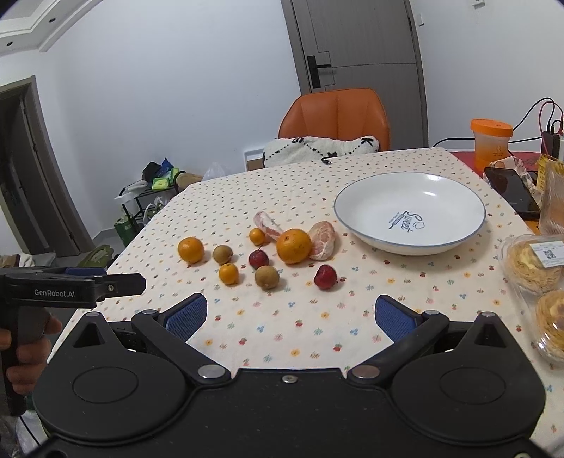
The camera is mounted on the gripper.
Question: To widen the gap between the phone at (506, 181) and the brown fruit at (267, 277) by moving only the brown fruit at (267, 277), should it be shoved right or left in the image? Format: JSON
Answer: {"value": "left"}

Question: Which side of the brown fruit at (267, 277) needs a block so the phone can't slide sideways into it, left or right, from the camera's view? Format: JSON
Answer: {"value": "right"}

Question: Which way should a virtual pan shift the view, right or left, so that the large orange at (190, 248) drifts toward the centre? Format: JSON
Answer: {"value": "left"}

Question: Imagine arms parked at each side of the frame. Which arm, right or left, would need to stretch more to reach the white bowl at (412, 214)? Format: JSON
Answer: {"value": "left"}

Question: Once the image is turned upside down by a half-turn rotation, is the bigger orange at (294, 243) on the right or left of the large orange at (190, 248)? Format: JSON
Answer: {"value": "left"}

